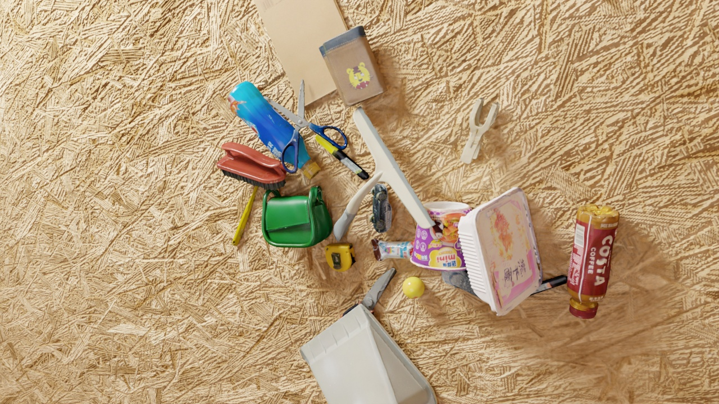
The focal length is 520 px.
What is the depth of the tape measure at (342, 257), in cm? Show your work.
Edges: (325, 257), (354, 257)
True size parallel to the image plane ≈ 5.7 cm
Apparent size = 354 - 325 = 29 px
Depth = focal length · true size / apparent size = 520 · 5.7 / 29 = 102.2 cm
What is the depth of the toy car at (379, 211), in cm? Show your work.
Edges: (381, 184), (381, 233)
True size parallel to the image plane ≈ 8.8 cm
Apparent size = 233 - 184 = 49 px
Depth = focal length · true size / apparent size = 520 · 8.8 / 49 = 93.4 cm
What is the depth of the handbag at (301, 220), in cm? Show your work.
Edges: (261, 218), (331, 218)
True size parallel to the image plane ≈ 13.6 cm
Apparent size = 331 - 261 = 70 px
Depth = focal length · true size / apparent size = 520 · 13.6 / 70 = 101.0 cm
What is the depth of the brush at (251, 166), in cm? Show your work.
Edges: (220, 159), (285, 183)
True size parallel to the image plane ≈ 13.5 cm
Apparent size = √((285 - 220)² + (183 - 159)²) = 69 px
Depth = focal length · true size / apparent size = 520 · 13.5 / 69 = 101.7 cm
